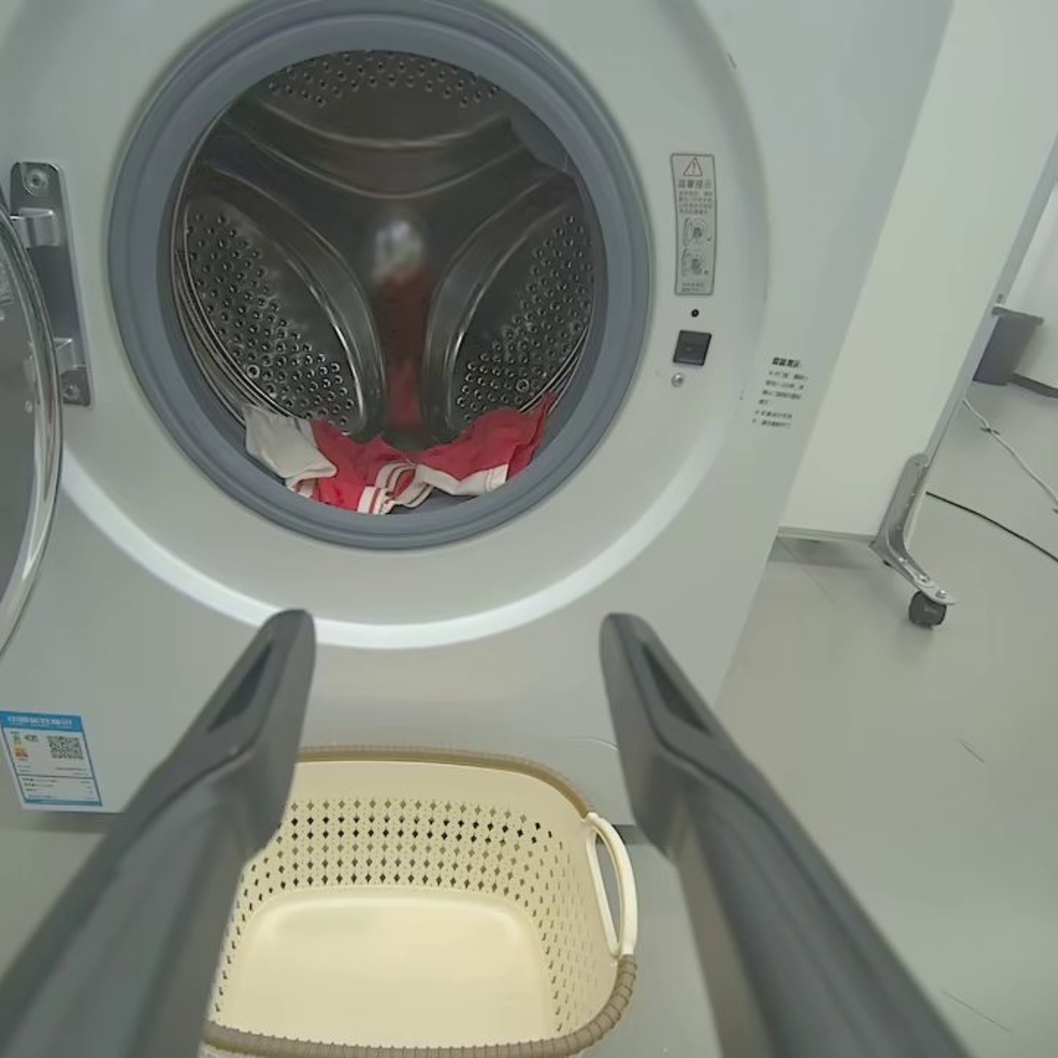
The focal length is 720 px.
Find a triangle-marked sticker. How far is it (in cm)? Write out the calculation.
Position in the image: (694, 222)
Endpoints: (692, 152), (697, 295)
Span in the image = √((697 - 692)² + (295 - 152)²) = 143 px
True span ≈ 7.9 cm
Distance from the camera = focal length × true span / span in the image = 720 × 7.9 / 143 = 39.8 cm
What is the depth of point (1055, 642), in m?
1.138
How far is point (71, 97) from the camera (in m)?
0.371
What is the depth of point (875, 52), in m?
0.372
